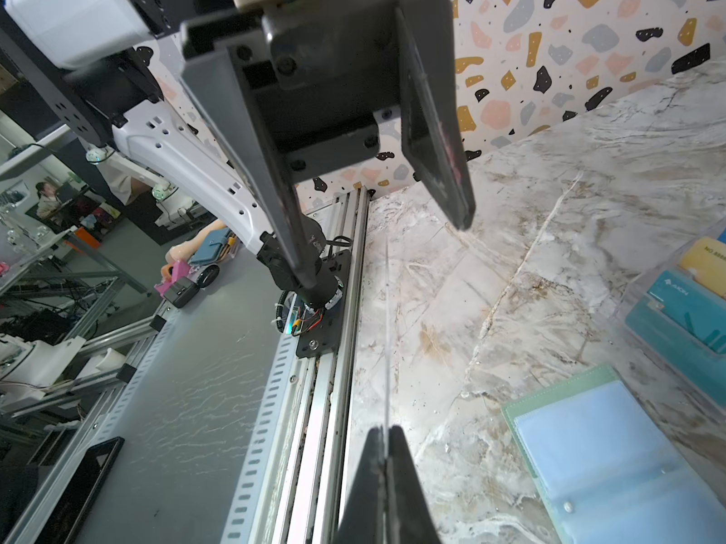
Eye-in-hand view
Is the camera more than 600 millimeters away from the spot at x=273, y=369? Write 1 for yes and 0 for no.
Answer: 0
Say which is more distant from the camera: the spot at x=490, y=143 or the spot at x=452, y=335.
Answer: The farther one is the spot at x=490, y=143.
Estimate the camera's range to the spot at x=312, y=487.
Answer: The spot at x=312, y=487 sits about 331 millimeters away.
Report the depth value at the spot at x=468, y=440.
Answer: Roughly 284 millimeters from the viewpoint.
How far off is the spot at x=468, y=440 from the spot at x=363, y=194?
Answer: Approximately 536 millimeters.
